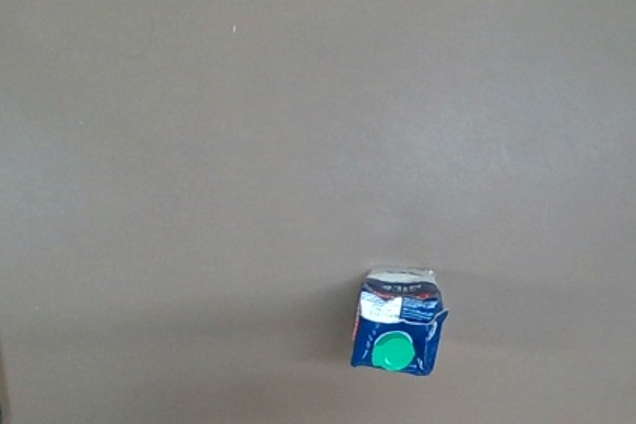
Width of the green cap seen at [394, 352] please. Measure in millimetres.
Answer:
33
